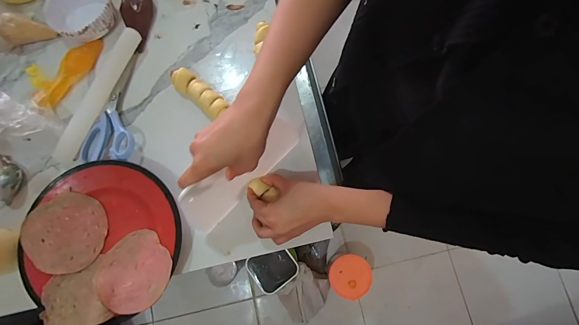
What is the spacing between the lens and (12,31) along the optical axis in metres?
0.46

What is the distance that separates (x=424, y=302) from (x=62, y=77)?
4.468 feet

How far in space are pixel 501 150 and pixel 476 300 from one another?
4.236 ft

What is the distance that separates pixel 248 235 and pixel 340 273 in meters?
0.76

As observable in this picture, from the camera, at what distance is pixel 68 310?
0.39 m

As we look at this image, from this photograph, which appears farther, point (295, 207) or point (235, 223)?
point (235, 223)

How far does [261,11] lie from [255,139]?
30.0 centimetres

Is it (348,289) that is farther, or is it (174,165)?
(348,289)

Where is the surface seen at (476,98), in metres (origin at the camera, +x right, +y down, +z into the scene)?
(0.135, -0.046, 0.216)

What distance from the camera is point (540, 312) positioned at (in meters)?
1.14

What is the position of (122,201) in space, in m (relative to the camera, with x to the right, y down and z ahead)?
(-0.242, 0.056, 0.431)

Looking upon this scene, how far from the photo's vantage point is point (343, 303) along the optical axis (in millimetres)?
1202

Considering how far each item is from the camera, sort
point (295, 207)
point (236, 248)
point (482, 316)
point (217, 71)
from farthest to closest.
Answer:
point (482, 316) > point (217, 71) > point (236, 248) > point (295, 207)

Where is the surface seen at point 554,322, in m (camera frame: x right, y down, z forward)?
(0.979, 0.593, 1.103)

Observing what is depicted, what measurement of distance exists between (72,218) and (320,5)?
431 millimetres

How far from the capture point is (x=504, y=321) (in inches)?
45.47

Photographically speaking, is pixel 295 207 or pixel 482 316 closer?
pixel 295 207

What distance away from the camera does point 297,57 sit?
31.2 centimetres

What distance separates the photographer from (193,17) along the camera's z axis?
49.7 cm

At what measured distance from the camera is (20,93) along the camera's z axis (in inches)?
18.27

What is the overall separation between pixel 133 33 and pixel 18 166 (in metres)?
0.26

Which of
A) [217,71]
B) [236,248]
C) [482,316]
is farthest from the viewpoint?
[482,316]

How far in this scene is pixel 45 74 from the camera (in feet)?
1.57
